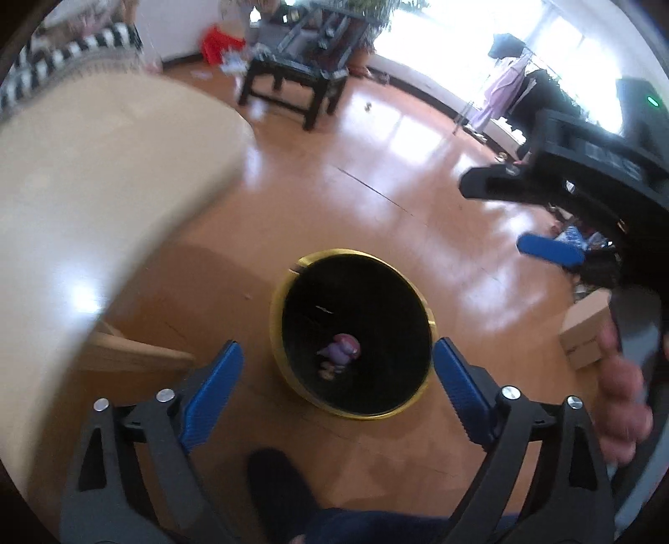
### Which object lies further away from the lens, point (211, 70) or point (164, 288)? Return JSON.
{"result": "point (211, 70)"}

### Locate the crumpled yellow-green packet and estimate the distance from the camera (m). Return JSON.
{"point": null, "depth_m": null}

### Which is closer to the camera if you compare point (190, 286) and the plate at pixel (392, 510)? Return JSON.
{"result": null}

### I need the actual distance from point (411, 338) to point (393, 357), not the on-screen one. [m] Return JSON.
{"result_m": 0.068}

